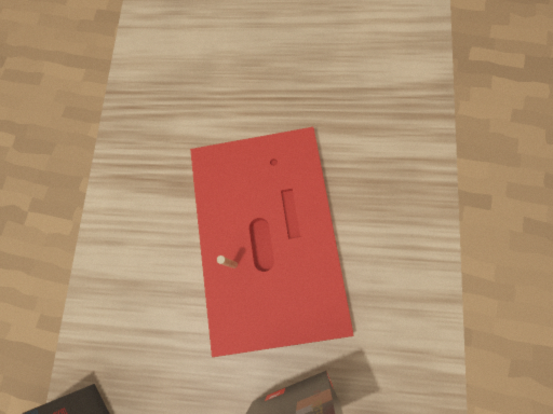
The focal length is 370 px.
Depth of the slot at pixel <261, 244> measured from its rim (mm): 12
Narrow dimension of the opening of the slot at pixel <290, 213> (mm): 9
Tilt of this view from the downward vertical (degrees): 14
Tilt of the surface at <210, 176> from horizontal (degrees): 0
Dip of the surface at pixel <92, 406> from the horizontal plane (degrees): 90
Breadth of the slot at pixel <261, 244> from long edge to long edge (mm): 15
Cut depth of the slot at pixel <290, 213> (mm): 6
